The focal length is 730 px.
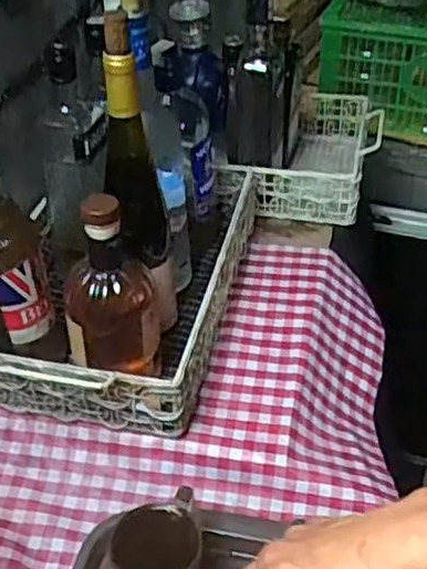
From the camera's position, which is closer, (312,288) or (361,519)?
(361,519)

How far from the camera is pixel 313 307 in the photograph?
0.867 m

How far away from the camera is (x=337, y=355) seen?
85.9 centimetres

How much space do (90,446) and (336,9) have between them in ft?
2.814

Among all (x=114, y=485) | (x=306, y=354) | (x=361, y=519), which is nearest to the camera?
(x=361, y=519)

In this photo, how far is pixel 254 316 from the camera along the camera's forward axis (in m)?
0.856

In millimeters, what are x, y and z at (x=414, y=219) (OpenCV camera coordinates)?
(339, -109, 1228)

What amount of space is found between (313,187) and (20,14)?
412mm

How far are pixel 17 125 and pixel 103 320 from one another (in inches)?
9.77

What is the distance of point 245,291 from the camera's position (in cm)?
88.8

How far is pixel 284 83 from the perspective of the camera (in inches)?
39.25

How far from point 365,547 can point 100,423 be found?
404 mm

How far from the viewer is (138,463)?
0.729 m

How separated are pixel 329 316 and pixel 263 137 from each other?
31.9cm

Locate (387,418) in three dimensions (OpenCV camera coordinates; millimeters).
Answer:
(371, 286, 1528)

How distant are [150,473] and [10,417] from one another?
0.159 meters

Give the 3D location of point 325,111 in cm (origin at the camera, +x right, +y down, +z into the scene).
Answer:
(17.3, -26.7, 113.2)

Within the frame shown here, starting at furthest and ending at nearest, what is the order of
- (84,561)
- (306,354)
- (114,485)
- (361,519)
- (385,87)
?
(385,87)
(306,354)
(114,485)
(84,561)
(361,519)

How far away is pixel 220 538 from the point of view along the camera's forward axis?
67.4 cm

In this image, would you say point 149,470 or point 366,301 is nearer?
point 149,470

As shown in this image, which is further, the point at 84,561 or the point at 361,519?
the point at 84,561

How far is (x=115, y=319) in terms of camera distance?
715 millimetres

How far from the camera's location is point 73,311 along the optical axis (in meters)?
0.706
